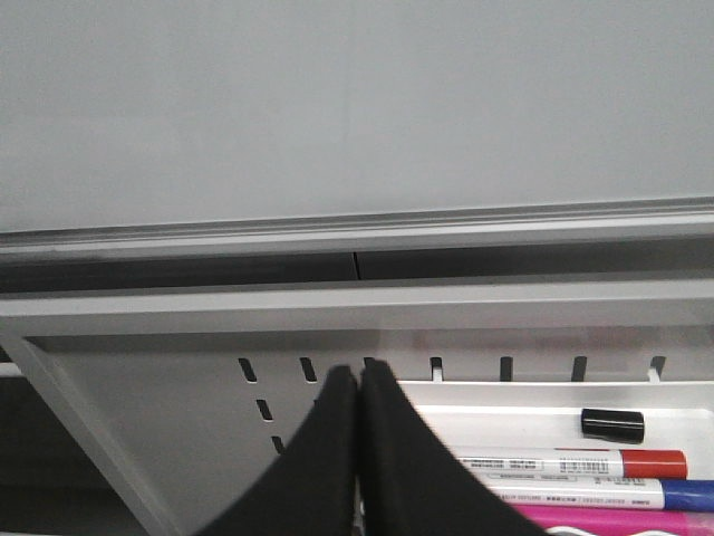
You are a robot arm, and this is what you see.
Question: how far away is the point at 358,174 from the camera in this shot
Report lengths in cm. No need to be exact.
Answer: 25 cm.

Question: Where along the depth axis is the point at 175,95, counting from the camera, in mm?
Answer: 230 mm.

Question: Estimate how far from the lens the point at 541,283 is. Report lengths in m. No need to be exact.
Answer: 0.29 m.

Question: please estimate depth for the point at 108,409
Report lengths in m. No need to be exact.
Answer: 0.40 m.

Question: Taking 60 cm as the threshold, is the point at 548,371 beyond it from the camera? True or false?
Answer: False.

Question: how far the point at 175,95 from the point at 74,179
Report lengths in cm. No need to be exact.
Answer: 8 cm.

